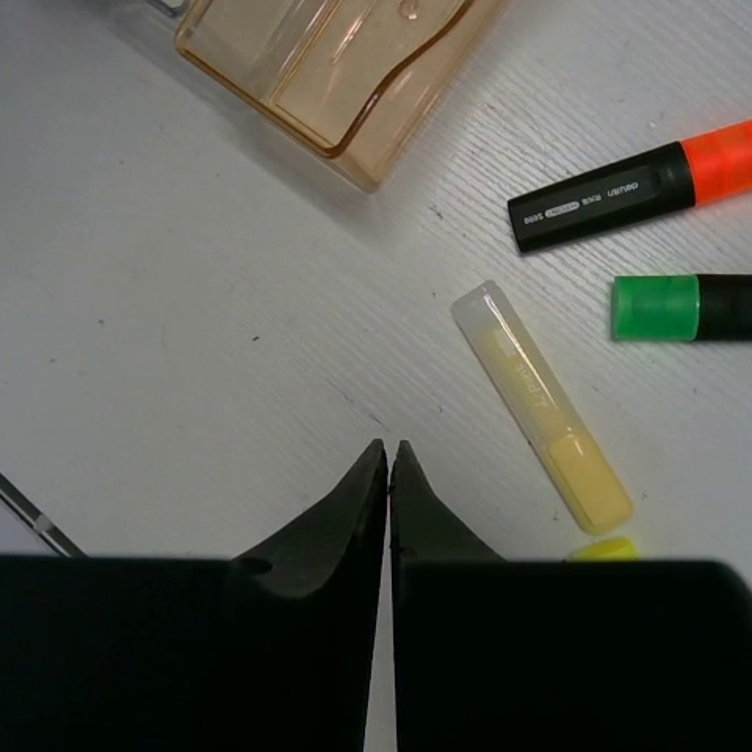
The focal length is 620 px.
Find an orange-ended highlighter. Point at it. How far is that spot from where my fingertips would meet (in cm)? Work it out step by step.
Where the fingertips would meet: at (389, 453), depth ≈ 14.9 cm
Orange-ended highlighter: at (705, 168), depth ≈ 24.1 cm
Forward = object depth − fingertip depth = 24.1 − 14.9 = 9.2 cm
Right of the fingertips ≈ 12.1 cm
Down from the fingertips ≈ -10.3 cm
Total distance = √(forward² + right² + down²) = √(9.2² + 12.1² + (-10.3)²) = 18.4 cm
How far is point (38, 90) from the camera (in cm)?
30.8
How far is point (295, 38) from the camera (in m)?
0.284
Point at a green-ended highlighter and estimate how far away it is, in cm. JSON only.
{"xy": [691, 306], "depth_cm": 24.4}
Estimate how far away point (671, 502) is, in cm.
26.4
